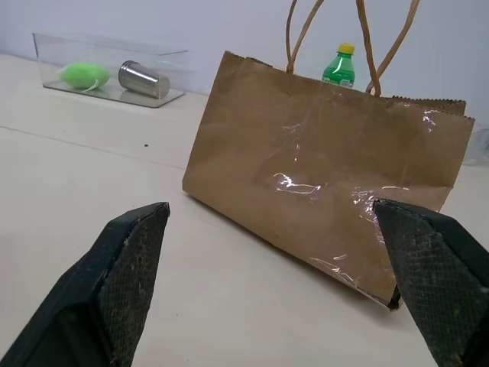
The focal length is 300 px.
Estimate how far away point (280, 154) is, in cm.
25.4
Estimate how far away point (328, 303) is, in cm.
21.0
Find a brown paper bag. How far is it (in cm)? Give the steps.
Position in the image: (325, 164)
Edge pixels: (213, 84), (450, 191)
Size in the image = sqrt((450 - 213)^2 + (191 - 84)^2) = 260 px
Physical size: about 20.7 cm
Depth = focal length * physical size / size in the image = 300 * 20.7 / 260 = 23.9 cm
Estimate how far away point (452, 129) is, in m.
0.186
